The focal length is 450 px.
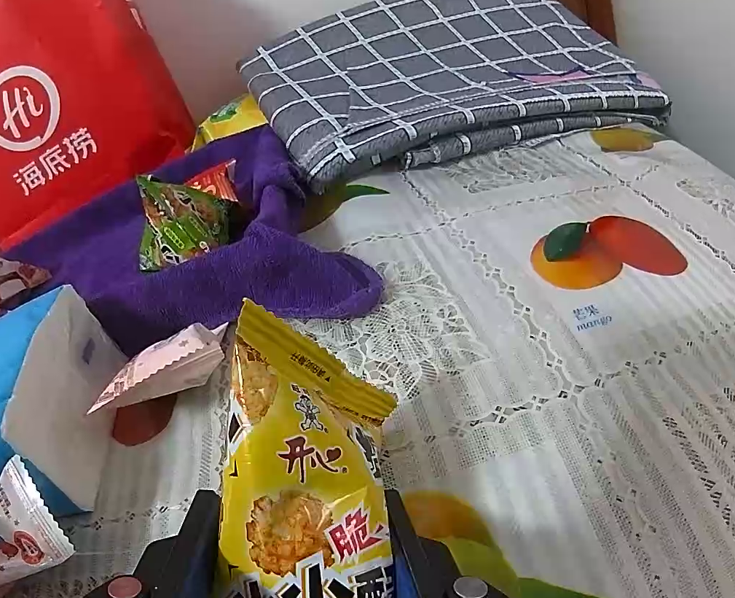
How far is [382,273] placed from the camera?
0.207 m

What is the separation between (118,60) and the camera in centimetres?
29.4

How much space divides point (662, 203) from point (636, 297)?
0.094 metres

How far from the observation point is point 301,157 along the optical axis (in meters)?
0.285

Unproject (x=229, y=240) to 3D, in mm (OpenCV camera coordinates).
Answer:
(-76, -35, 243)

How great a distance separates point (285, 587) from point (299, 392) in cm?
4.1

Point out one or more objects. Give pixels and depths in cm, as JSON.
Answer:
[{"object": "folded grey checked cloth", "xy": [442, 68], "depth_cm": 34.6}, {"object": "fruit-print cover", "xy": [653, 403], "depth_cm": 12.5}, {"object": "yellow snack packet", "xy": [304, 476], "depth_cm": 8.3}]

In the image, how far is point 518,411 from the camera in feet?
0.444

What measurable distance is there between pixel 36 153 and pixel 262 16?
0.849 ft

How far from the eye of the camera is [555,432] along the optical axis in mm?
127

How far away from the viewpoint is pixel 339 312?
0.181m

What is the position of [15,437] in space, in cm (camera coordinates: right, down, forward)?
(-11.7, 4.2, 11.1)

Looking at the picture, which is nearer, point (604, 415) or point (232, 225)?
point (604, 415)

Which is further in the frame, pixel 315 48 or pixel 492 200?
pixel 315 48

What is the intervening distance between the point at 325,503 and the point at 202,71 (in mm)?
465

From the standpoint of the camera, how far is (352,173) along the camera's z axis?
0.910 ft

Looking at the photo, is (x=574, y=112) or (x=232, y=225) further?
(x=574, y=112)

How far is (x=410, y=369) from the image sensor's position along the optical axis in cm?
15.9
